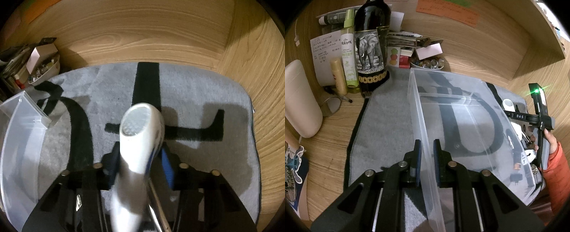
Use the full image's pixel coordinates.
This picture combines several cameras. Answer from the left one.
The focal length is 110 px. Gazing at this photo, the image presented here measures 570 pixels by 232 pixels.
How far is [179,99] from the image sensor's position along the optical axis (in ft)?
0.506

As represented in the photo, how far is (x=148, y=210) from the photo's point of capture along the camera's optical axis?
8.1 centimetres

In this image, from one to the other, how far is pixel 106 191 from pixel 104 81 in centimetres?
16.9

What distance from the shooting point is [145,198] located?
82 mm

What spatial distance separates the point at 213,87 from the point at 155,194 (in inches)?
7.21

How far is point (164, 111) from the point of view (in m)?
0.146

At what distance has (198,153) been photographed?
4.52 inches

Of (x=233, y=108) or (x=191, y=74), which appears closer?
(x=233, y=108)

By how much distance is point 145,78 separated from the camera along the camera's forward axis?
0.175 meters

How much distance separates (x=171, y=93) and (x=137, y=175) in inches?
4.90

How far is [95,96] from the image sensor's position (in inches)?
6.45

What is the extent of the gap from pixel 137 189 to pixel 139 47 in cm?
26.1

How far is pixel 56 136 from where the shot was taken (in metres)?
0.130

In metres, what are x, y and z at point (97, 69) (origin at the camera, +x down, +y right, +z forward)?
(-0.104, -0.088, 0.202)

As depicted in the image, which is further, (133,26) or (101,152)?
(133,26)

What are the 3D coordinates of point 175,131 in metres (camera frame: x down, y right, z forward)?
(0.016, 0.045, 0.132)

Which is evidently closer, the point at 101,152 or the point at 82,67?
the point at 101,152

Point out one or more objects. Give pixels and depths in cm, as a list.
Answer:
- shiny metal rod (157,200): 9.0 cm
